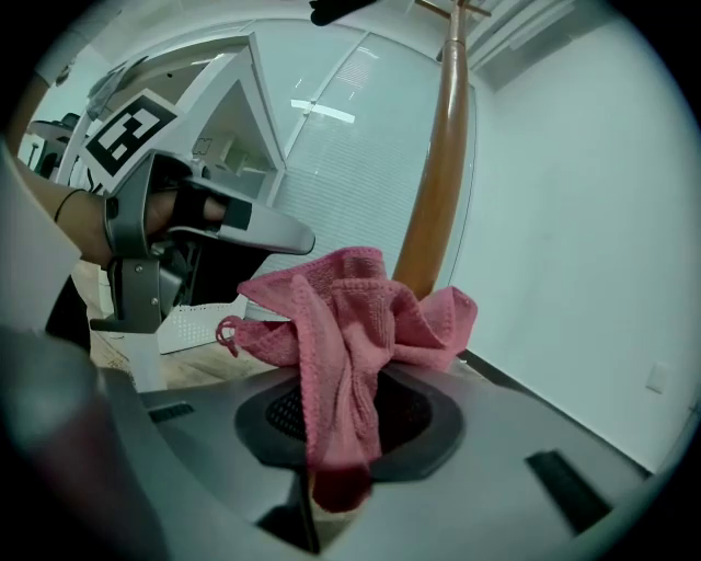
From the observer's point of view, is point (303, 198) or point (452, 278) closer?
point (303, 198)

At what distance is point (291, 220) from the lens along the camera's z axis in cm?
11.0

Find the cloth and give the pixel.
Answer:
(347, 329)

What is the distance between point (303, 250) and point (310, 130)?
2.638 feet

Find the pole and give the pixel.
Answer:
(439, 165)

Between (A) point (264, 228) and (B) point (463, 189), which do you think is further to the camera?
(B) point (463, 189)

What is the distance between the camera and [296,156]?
592 mm

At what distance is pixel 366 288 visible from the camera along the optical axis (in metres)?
0.080

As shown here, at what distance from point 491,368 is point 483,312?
0.307 metres

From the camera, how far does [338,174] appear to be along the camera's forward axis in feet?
2.136

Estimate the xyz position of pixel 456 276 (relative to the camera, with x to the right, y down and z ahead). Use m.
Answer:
(0.638, -0.018, 0.910)

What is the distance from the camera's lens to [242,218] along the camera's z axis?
83 mm

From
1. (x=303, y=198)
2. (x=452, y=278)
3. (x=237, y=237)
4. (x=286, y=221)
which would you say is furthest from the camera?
(x=452, y=278)

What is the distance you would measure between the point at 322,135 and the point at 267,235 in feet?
2.623

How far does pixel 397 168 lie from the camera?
2.342 feet

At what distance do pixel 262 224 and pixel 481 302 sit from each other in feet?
3.532

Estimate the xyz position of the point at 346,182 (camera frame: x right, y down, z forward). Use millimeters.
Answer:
(-22, -428, 666)

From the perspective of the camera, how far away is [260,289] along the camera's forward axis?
0.094 m

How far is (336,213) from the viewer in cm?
68.4
